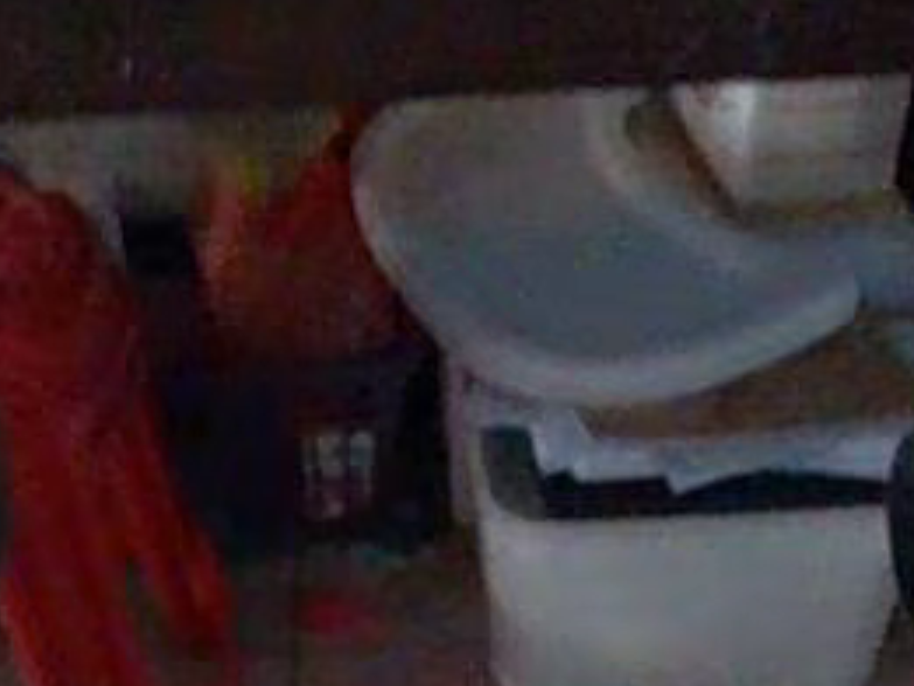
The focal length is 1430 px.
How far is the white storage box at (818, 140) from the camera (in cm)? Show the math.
Physical span: about 14.3 cm
Endpoints: (700, 145), (899, 138)
Apparent span = sqrt((899 - 700)^2 + (145 - 138)^2) = 199 px
Distance = focal length * physical span / apparent span = 1430 * 14.3 / 199 = 102.8 cm
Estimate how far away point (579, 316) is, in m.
0.98
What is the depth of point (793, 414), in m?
0.93
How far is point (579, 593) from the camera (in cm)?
96.9
